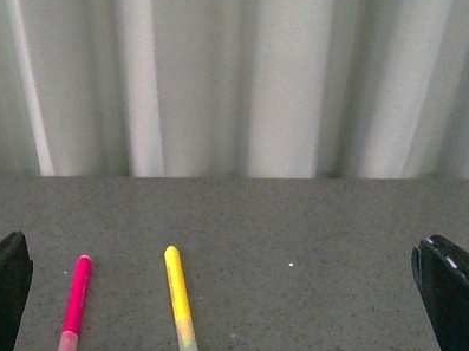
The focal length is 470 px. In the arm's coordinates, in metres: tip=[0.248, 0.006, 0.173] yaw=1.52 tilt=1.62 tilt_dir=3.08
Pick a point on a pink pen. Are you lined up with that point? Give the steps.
Pink pen: at (75, 313)
Where the gripper would land if lowered vertically: below the picture
Error right in the picture ≈ -0.109 m
Error up in the picture ≈ 0.235 m
Picture right, in the arm's axes = (cos(yaw), sin(yaw)) = (cos(1.52), sin(1.52)) = (0.051, 0.999)
Picture up, in the arm's axes = (-sin(yaw), cos(yaw)) = (-0.999, 0.051)
Move = error right * picture right + error up * picture up = -0.109 * (0.051, 0.999) + 0.235 * (-0.999, 0.051) = (-0.240, -0.097) m
Goal = tip + move = (0.248, 0.006) + (-0.240, -0.097) = (0.008, -0.091) m
Distance to move = sqrt((-0.240)^2 + (-0.097)^2) = 0.259 m
Lined up (within 0.02 m)? 0.259 >= 0.02, so no
